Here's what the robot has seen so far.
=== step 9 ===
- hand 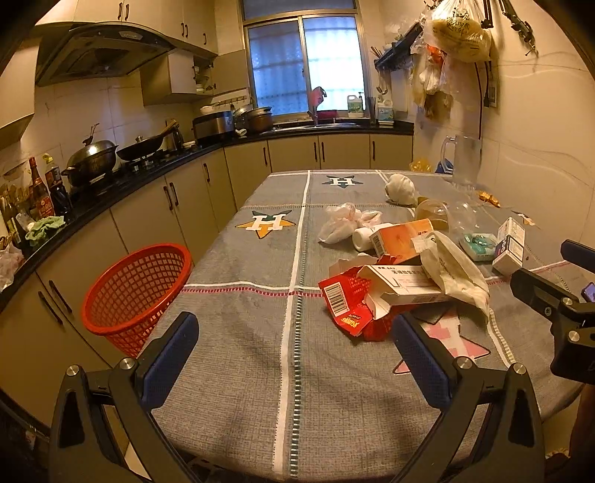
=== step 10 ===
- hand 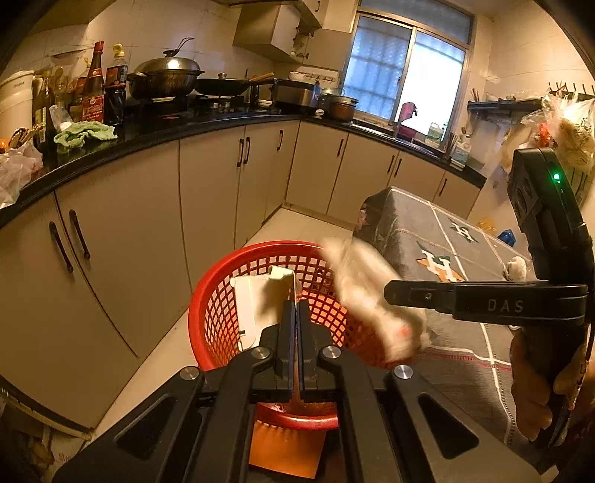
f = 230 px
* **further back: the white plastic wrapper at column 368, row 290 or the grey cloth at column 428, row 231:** The grey cloth.
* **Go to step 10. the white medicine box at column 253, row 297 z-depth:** 13.1 cm.
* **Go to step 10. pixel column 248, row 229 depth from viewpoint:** 135.2 cm.
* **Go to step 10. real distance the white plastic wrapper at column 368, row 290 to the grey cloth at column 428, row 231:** 32.4 cm.
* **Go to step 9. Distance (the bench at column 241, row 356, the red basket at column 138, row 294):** 31.3 cm.
